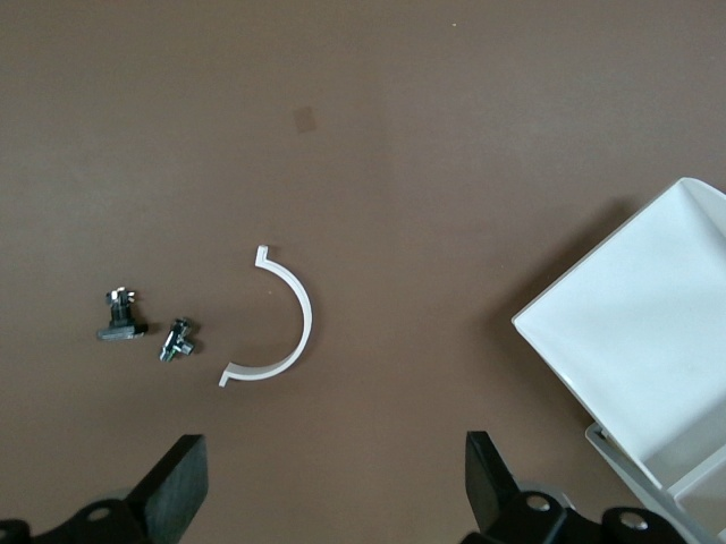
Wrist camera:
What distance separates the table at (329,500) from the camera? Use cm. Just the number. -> 62.3
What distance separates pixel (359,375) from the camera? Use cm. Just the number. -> 59.4
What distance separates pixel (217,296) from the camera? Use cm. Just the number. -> 57.6
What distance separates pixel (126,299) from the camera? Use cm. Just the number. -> 56.7
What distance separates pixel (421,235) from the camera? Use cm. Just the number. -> 56.6
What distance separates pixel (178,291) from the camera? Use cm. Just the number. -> 57.4
